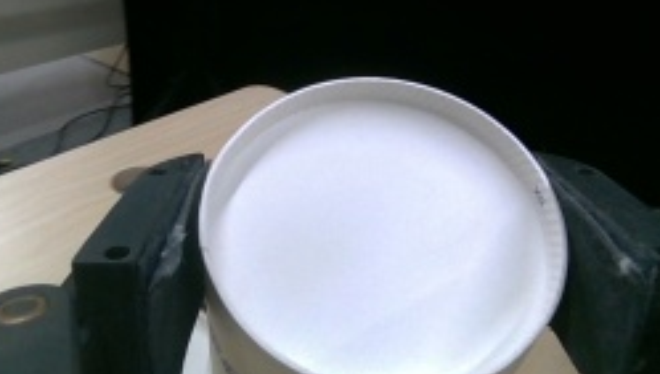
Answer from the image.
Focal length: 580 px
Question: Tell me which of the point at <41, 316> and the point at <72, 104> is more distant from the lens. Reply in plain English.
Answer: Checking the point at <41, 316> against the point at <72, 104>, the farther from the camera turns out to be the point at <72, 104>.

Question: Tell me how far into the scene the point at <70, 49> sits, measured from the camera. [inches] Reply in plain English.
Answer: The distance from the camera to the point at <70, 49> comes out to 66.1 in.

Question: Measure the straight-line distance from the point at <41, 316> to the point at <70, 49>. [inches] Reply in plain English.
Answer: Measured in 3D, the distance from the point at <41, 316> to the point at <70, 49> is 72.1 in.

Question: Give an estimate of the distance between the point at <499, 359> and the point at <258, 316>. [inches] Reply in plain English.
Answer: The point at <499, 359> and the point at <258, 316> sit about 1.3 in from each other.

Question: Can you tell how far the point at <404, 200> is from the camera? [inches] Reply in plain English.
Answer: By my estimate, the point at <404, 200> is 3.6 in from the camera.

